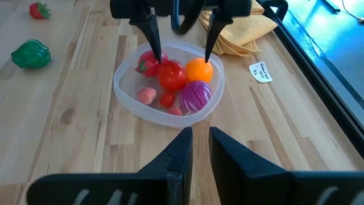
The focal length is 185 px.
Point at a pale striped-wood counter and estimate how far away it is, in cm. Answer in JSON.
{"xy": [68, 148], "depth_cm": 27.2}
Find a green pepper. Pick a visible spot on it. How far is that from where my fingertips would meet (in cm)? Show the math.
Where the fingertips would meet: pixel (203, 135), depth ~ 10.9 cm
Green pepper: pixel (31, 54), depth ~ 33.7 cm
Ahead = object depth - fingertip depth = 33.7 - 10.9 = 22.8 cm
Right of the fingertips ~ -29.5 cm
Down from the fingertips ~ -11.0 cm
Straight-line distance = sqrt(ahead**2 + right**2 + down**2) = sqrt(22.8**2 + (-29.5)**2 + (-11.0)**2) = 38.9 cm
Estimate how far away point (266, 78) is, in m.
0.397
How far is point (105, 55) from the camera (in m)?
0.400
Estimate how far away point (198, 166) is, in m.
0.273
